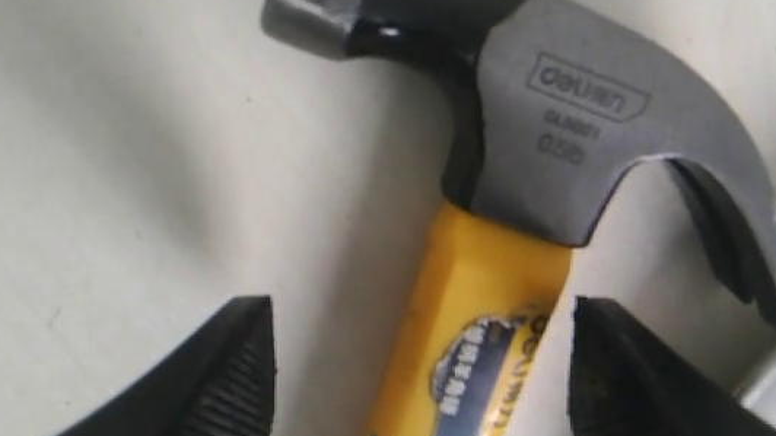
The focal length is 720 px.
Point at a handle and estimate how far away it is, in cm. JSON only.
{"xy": [490, 280], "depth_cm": 12.1}
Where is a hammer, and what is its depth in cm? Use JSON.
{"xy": [565, 98], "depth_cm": 11.4}
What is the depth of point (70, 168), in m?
0.124
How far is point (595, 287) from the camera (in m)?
0.143
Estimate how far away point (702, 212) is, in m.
0.139
